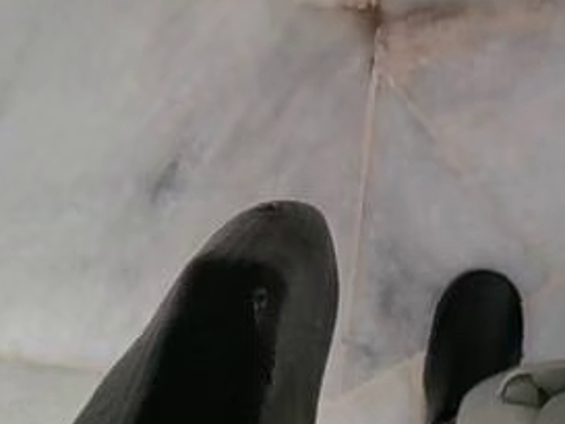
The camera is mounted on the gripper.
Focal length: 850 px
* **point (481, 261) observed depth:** 64 cm.
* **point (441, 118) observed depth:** 65 cm.
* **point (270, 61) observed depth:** 68 cm.
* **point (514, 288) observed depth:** 63 cm.
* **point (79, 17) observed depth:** 70 cm.
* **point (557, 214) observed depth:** 64 cm.
